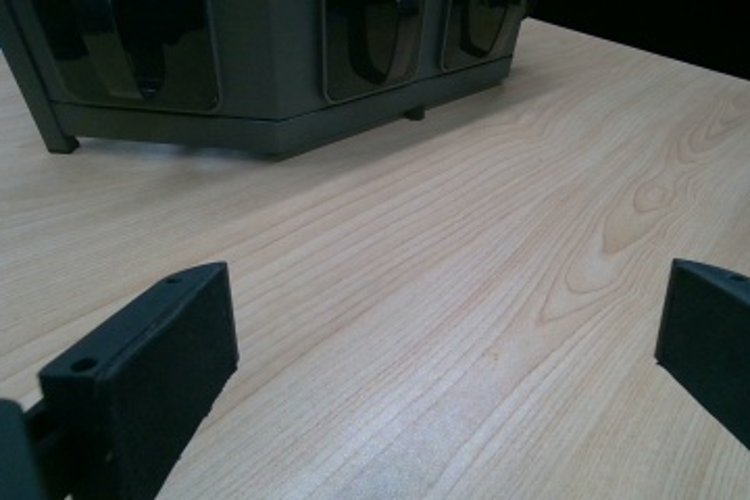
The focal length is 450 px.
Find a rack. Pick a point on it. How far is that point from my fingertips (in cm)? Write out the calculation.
Where the fingertips would meet: pixel (437, 280), depth ≈ 11.4 cm
Rack: pixel (215, 71), depth ≈ 23.8 cm
Ahead = object depth - fingertip depth = 23.8 - 11.4 = 12.4 cm
Right of the fingertips ≈ -10.7 cm
Down from the fingertips ≈ -10.2 cm
Straight-line distance = sqrt(ahead^2 + right^2 + down^2) = sqrt(12.4^2 + (-10.7)^2 + (-10.2)^2) = 19.3 cm
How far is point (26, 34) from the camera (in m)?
0.228
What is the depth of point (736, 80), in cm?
53.3
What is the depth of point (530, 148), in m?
0.340
